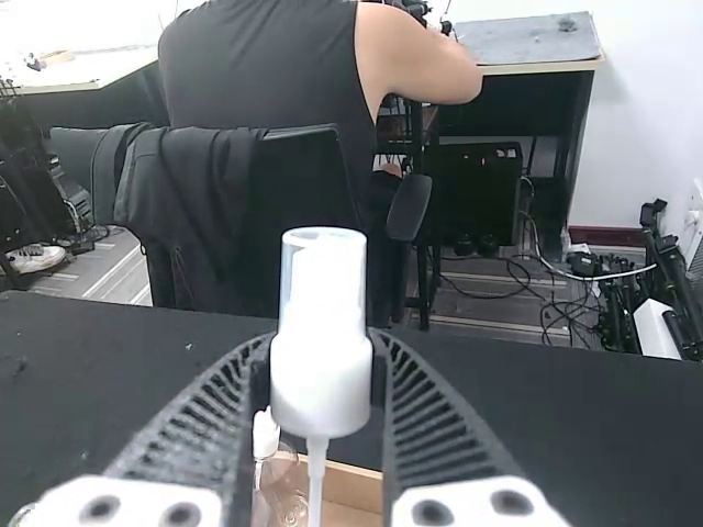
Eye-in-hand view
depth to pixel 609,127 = 1.53 m
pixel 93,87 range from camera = 1.92 m
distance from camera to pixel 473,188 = 1.65 m
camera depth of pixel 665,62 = 1.38 m
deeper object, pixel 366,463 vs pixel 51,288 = pixel 51,288
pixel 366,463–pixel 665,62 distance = 1.48 m
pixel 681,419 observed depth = 0.41 m
